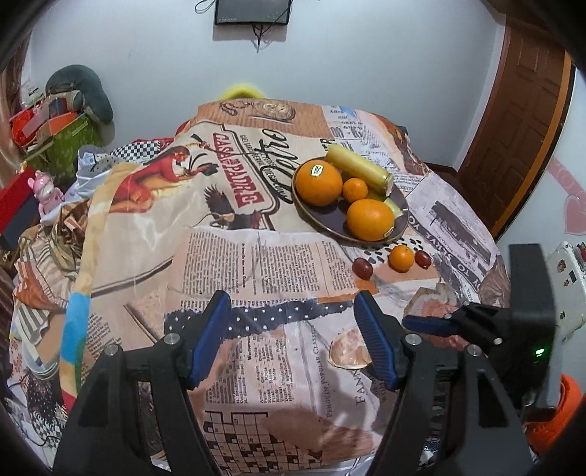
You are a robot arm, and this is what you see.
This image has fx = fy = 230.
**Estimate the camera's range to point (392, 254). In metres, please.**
approx. 0.264 m

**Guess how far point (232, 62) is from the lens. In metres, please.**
approx. 0.954 m

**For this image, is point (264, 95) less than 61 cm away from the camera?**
no

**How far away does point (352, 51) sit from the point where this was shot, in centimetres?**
approx. 99.9 cm

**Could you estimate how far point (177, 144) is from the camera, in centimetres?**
approx. 35.2 cm

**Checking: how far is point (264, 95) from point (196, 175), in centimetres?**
approx. 113.3 cm

